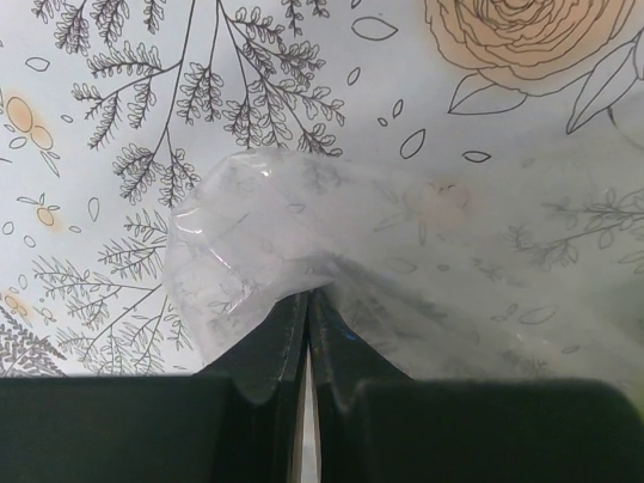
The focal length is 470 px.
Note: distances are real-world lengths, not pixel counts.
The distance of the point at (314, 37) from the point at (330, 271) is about 68 mm.
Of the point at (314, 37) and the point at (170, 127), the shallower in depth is the point at (314, 37).
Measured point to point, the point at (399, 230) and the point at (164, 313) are 108 mm apart.
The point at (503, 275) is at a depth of 124 mm.
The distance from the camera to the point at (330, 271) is 145 mm.
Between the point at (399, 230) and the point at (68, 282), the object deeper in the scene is the point at (68, 282).
